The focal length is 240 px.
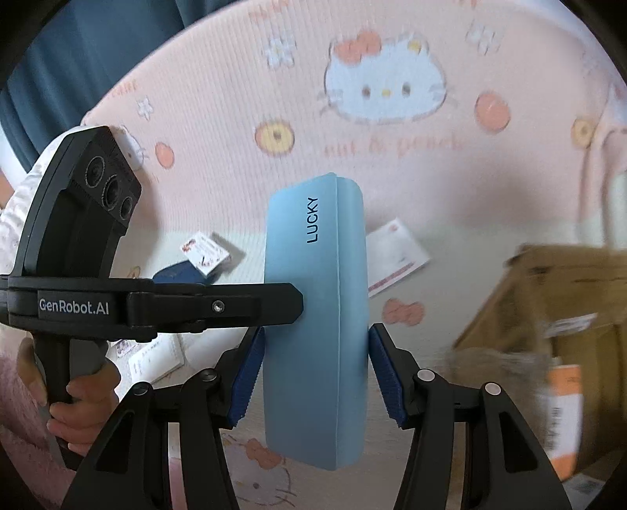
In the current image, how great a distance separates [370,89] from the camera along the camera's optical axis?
0.903 feet

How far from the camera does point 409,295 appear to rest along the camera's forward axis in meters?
0.320

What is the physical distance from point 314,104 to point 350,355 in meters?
0.349

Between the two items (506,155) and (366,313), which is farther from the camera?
(506,155)

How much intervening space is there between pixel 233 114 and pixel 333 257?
0.368m

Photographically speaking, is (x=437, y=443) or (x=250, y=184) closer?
(x=437, y=443)

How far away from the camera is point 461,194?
13.08 inches

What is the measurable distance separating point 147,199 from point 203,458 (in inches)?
25.58

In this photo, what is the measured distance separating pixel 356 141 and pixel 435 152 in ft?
0.409

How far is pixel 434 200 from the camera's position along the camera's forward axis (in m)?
0.352

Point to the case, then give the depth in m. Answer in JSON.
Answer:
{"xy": [313, 314], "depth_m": 0.113}

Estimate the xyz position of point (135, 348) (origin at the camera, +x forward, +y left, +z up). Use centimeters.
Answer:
(37.0, 36.4, -17.1)

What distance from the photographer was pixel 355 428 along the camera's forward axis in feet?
0.319

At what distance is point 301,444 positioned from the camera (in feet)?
0.328

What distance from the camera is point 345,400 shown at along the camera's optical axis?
9.8cm

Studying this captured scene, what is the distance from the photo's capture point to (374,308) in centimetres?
32.5

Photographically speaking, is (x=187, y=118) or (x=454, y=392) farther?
(x=187, y=118)

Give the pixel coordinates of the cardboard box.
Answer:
(548,314)

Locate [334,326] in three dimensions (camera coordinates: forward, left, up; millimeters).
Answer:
(106, -9, -28)
